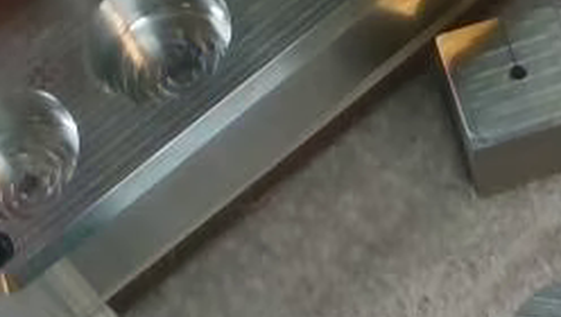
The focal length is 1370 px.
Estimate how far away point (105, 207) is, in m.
0.364
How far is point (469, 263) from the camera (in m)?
0.402
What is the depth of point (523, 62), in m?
0.392
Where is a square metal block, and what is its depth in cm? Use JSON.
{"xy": [528, 105], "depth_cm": 38.6}
